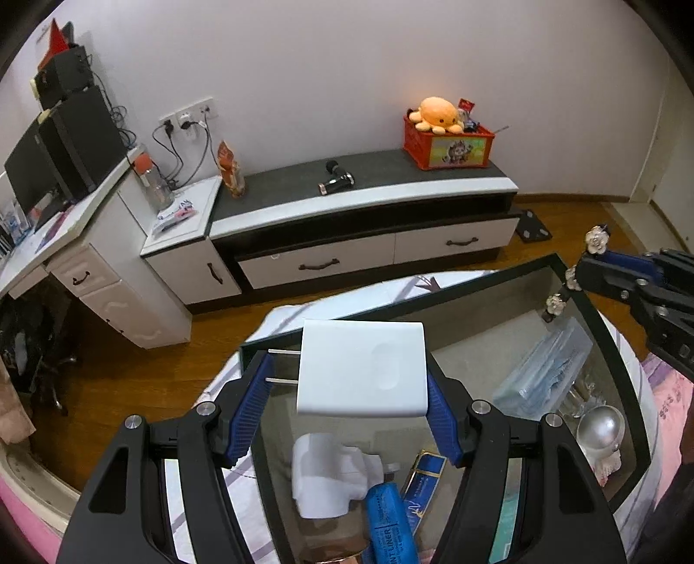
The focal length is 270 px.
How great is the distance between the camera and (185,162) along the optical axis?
35.30 inches

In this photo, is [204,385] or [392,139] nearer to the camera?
[204,385]

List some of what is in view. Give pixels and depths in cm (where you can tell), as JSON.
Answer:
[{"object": "white box", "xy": [362, 367], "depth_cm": 9.6}, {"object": "dark blue flat box", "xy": [423, 482], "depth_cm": 13.3}, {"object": "flowered clip", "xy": [597, 243]}, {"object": "glass tabletop", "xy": [490, 304]}, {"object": "TV cabinet", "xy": [360, 208], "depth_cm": 83.5}, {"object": "silver ball", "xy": [601, 427]}]

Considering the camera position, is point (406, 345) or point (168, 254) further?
point (168, 254)

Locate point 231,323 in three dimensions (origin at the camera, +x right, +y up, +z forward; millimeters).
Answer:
(-473, -166, 1085)

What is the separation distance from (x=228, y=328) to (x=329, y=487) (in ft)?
3.511

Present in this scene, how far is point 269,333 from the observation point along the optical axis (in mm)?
237

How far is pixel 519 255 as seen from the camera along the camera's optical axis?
113.2cm

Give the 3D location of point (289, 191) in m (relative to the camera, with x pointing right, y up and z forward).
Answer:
(-0.182, 0.339, 0.908)

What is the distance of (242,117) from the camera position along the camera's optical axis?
82.9 cm

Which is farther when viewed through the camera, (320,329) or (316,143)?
(316,143)

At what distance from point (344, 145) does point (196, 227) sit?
0.669m

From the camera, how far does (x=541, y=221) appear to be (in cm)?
127.6

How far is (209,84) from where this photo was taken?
0.686 metres

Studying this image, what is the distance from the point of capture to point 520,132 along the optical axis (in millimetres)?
997

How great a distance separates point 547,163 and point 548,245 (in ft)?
1.771

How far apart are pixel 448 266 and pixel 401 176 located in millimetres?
466

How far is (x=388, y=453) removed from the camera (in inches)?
6.39
